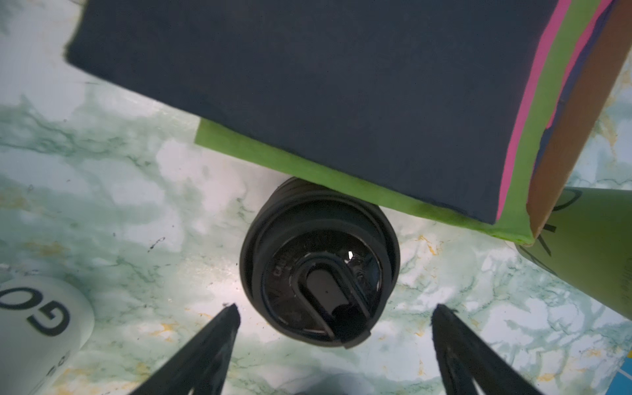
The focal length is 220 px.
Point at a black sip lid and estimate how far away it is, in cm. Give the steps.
Pixel: (319, 262)
Edges: (245, 240), (391, 291)
Span in pixels = sqrt((391 - 245)^2 + (291 - 240)^2) = 155 px
Physical span: about 8.2 cm
Distance from the camera = focal length * physical span / span in pixels = 220 * 8.2 / 155 = 11.6 cm
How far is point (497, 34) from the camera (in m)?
0.120
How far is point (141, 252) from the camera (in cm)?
15.4
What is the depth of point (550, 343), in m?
0.253
